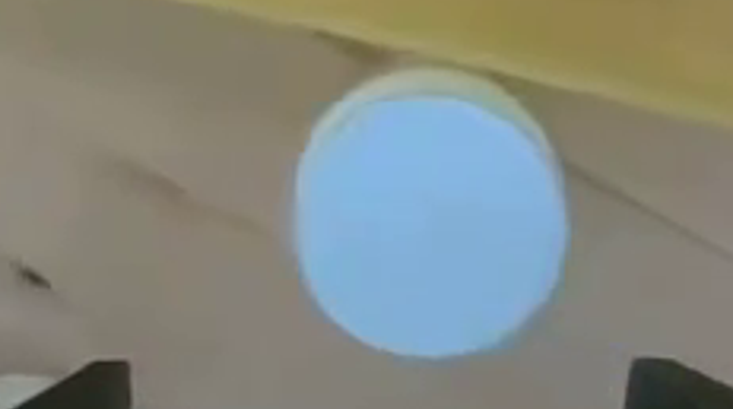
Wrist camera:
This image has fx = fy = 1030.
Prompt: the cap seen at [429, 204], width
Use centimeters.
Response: 3.5 centimetres.

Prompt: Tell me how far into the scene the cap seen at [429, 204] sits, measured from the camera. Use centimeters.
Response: 13.4 centimetres.

